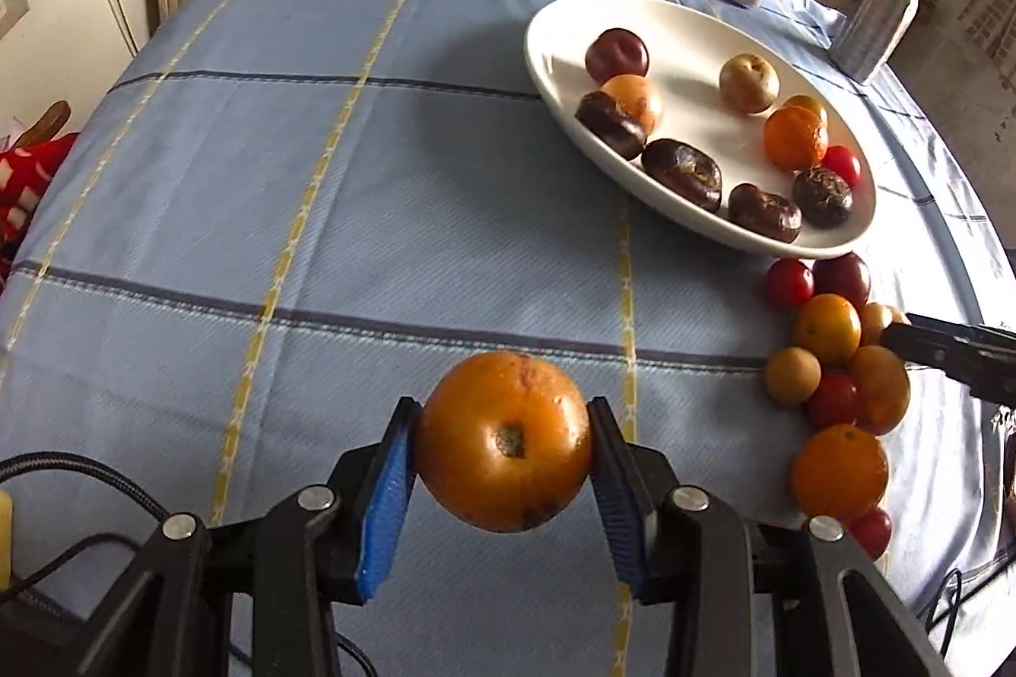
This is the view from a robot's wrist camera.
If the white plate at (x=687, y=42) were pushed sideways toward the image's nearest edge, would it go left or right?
right
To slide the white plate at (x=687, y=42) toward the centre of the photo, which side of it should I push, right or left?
right
